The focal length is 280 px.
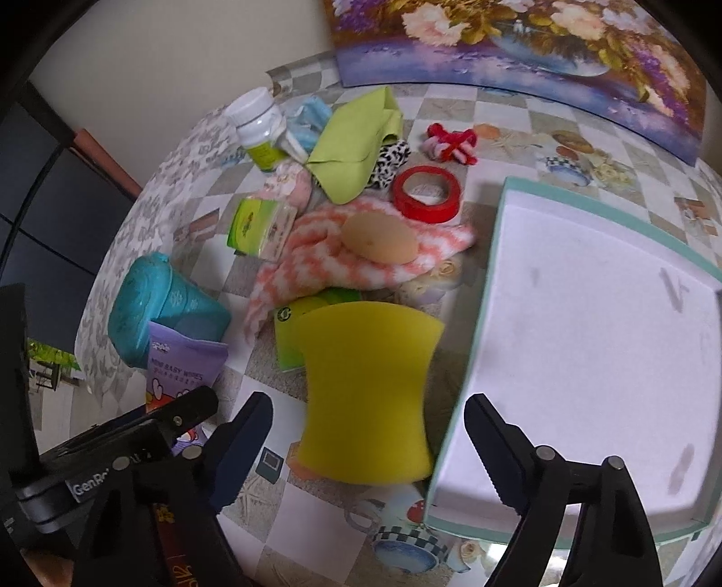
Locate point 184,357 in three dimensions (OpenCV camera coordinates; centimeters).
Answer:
(-10.9, 2.4, 13.9)

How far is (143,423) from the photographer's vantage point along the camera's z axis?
79 mm

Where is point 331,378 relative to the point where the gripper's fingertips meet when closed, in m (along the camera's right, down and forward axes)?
(-0.018, -0.007, 0.005)

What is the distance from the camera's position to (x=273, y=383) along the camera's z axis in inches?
7.65

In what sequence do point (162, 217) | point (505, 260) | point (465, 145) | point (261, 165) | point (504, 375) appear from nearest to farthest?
point (504, 375), point (505, 260), point (465, 145), point (261, 165), point (162, 217)

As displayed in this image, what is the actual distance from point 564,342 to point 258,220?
0.233 metres

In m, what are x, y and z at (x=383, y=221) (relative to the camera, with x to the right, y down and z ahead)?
(0.011, -0.063, 0.174)

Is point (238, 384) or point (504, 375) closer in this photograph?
point (504, 375)

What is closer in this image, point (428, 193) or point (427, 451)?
point (427, 451)

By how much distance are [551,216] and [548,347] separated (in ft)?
0.344

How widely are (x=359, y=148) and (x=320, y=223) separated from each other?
0.251 ft

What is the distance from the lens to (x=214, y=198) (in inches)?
11.87

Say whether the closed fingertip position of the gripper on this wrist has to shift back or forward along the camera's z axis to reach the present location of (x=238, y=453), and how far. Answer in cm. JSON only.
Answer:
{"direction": "back", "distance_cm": 5.4}

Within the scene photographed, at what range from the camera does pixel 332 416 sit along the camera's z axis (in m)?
0.132

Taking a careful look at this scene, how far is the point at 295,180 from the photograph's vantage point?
224 millimetres

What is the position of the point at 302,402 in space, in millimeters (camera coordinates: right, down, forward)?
(-44, 58, 184)

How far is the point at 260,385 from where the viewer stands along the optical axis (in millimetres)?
197

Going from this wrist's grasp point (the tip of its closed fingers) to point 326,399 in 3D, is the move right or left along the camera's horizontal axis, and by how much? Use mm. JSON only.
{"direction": "left", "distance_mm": 21}

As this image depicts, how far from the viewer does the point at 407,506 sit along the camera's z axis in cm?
14.3

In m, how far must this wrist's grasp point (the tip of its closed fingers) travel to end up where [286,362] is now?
0.067

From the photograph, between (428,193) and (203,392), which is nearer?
(203,392)

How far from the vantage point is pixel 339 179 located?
20.7 centimetres

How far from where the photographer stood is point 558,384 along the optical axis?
139 millimetres

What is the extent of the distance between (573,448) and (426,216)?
0.626 feet

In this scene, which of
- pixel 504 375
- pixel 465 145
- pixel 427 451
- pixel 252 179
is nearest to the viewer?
pixel 427 451

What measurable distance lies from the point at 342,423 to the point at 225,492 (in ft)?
0.241

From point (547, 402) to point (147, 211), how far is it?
0.635 meters
